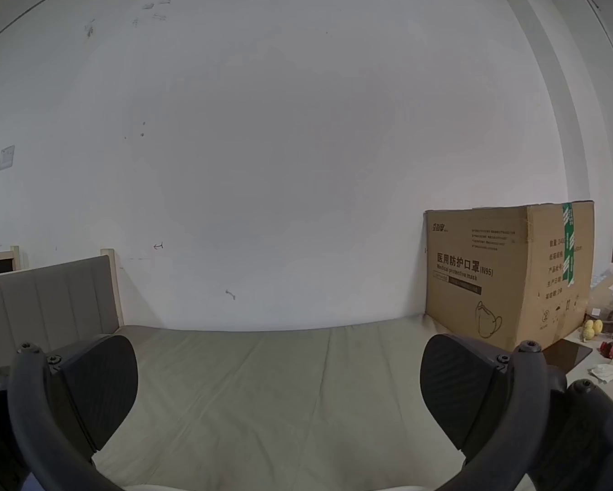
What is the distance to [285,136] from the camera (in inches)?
41.76

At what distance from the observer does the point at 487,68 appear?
1.09m

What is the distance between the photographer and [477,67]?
109.2cm

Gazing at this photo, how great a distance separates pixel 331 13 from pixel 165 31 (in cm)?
94.4

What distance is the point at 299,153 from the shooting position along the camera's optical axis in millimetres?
1075

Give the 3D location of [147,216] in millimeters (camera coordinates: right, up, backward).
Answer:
(-737, 116, -1040)

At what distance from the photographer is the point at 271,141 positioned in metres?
1.06

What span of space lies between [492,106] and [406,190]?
841 mm

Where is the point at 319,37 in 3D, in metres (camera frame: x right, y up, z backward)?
(0.093, 1.039, -1.015)

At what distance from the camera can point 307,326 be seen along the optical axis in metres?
1.16

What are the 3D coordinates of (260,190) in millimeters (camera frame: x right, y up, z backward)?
(-197, 234, -1078)

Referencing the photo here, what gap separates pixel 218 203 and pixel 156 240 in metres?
0.35

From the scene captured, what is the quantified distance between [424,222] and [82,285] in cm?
153.8

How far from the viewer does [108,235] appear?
3.365 feet

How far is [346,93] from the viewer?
1061 millimetres

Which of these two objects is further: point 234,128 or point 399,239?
point 399,239

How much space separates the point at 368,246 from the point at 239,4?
1.47 meters

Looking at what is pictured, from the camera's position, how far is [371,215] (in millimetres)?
1133

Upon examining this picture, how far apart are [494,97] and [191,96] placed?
172.6cm
